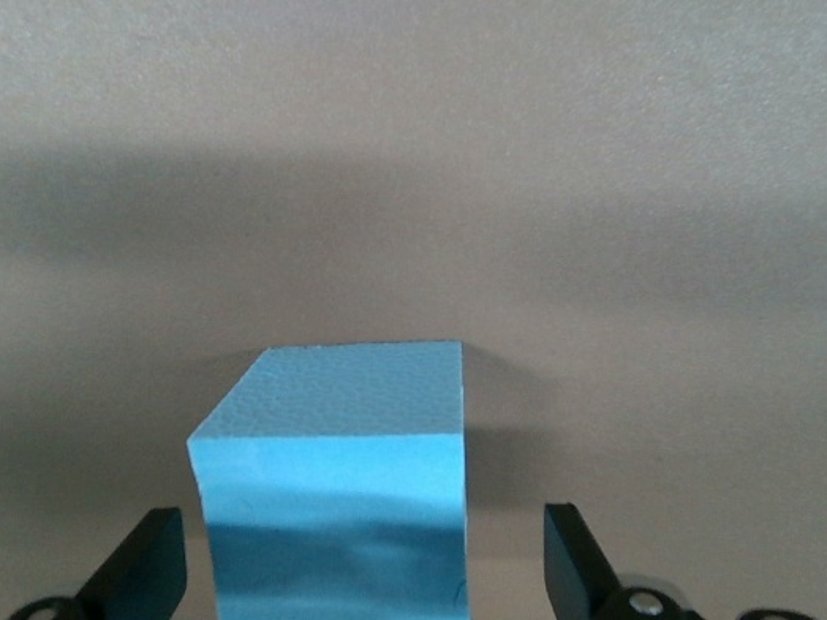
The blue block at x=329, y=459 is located 46 millimeters from the end effector's fingertips.
